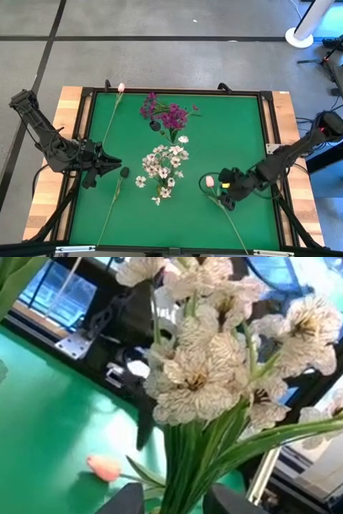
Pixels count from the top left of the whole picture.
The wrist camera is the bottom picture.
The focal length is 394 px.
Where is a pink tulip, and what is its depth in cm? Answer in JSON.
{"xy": [102, 467], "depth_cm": 53.5}
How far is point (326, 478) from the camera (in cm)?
346.1
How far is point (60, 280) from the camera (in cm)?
110.1
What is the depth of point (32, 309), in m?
0.894
